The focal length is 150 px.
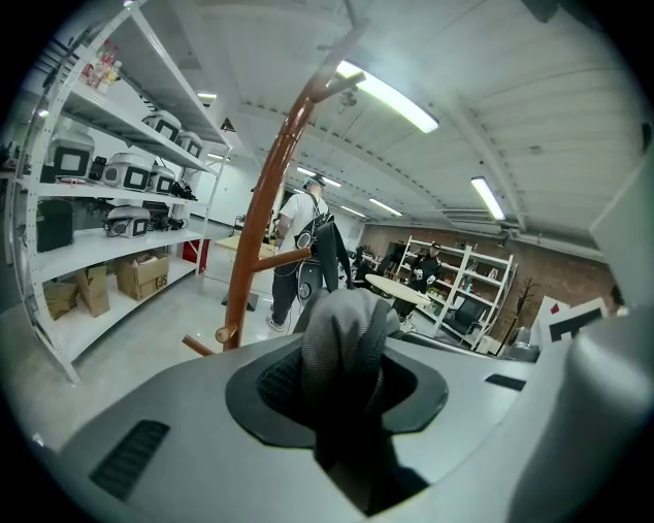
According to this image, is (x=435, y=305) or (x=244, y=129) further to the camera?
(x=435, y=305)

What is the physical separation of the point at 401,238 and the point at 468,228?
217.3cm

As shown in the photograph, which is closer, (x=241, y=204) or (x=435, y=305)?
(x=435, y=305)

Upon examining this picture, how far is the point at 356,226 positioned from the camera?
17.106ft

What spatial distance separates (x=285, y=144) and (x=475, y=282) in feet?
13.620

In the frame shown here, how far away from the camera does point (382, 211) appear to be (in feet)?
16.347

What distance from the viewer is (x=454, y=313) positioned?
2.535 meters

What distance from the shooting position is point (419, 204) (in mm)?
3856

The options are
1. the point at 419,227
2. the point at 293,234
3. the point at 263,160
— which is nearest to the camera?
the point at 293,234

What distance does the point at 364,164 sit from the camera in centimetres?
298.8

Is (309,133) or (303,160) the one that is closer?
(309,133)

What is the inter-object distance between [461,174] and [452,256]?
227.6 cm

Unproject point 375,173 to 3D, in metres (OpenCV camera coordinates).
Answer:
(1.124, -2.033, 3.215)

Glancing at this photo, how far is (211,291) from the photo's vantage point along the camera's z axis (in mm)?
1703

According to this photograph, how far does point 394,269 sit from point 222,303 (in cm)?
479.5

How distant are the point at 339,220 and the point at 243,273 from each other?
16.702 feet

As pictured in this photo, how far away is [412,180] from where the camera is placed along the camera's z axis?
2.842m

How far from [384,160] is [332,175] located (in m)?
2.044

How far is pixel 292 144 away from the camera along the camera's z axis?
0.185 meters

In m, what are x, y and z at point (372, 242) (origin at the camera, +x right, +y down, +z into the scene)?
(1.672, -0.679, 5.504)

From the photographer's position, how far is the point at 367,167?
10.092 ft

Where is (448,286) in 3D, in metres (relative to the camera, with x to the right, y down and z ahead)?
(2.844, 0.593, 3.077)

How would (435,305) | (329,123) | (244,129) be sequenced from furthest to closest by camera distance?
(435,305)
(244,129)
(329,123)
